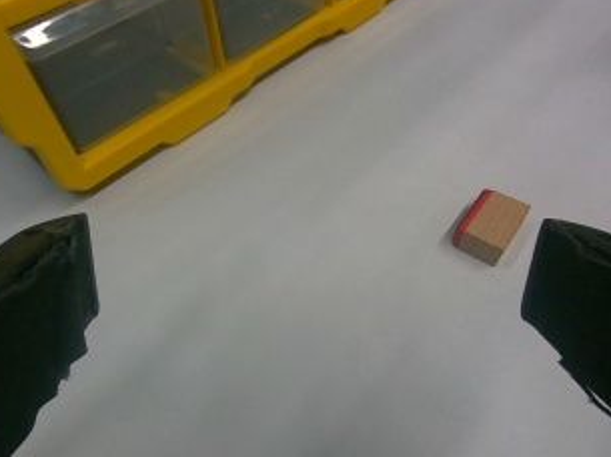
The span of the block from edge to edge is 25 millimetres.
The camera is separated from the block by 219 millimetres.
